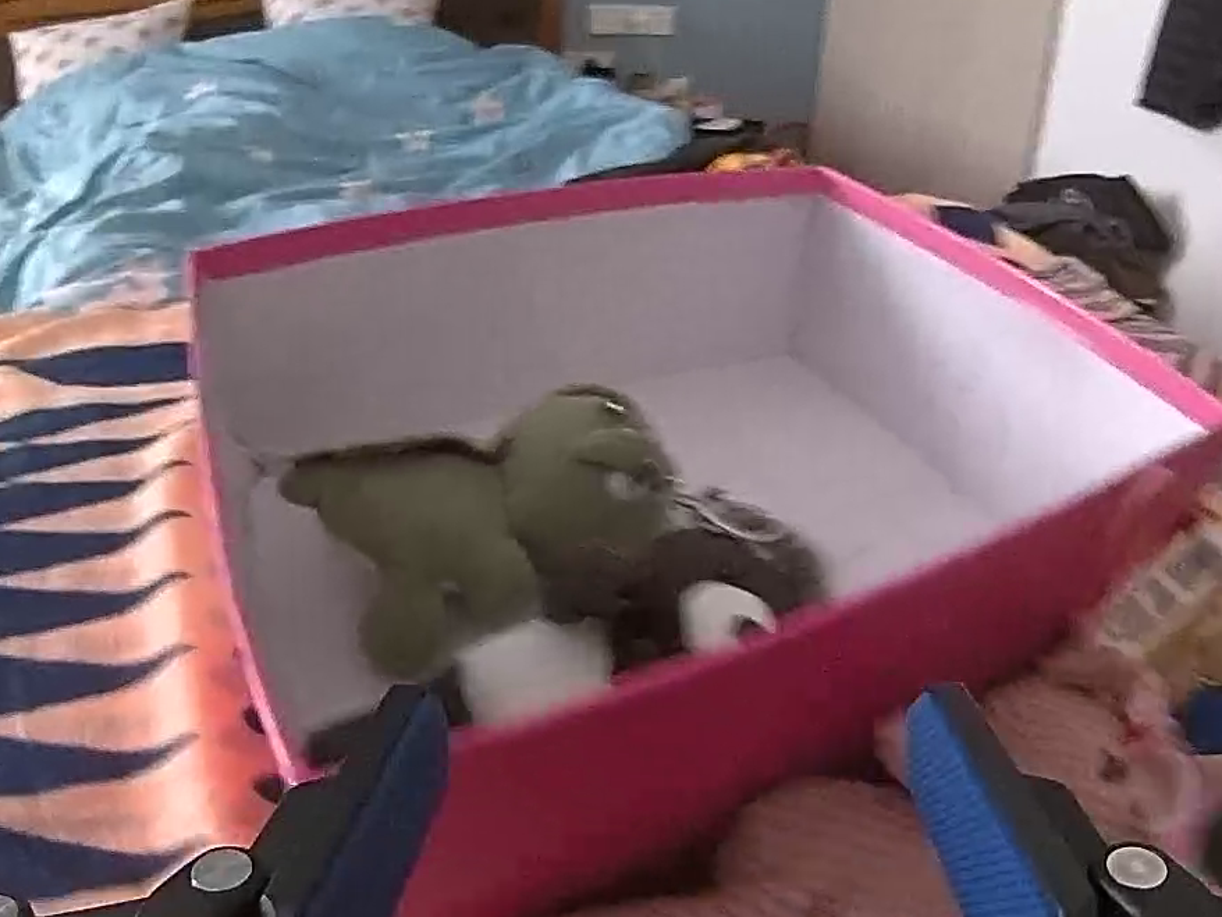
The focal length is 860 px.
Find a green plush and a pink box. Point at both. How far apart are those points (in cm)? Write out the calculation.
Green plush: pixel (546, 518), depth: about 26.9 cm
Pink box: pixel (970, 448), depth: about 36.4 cm
Difference across the image: about 17.2 cm
Depth difference = 36.4 - 26.9 = 9.5 cm
Distance = sqrt(difference across the image^2 + depth difference^2) = sqrt(17.2^2 + 9.5^2) = 19.6 cm
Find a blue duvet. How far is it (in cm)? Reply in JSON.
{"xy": [135, 160], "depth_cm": 95.3}
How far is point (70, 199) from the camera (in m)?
0.904
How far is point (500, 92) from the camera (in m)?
1.566
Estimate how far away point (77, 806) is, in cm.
19.9
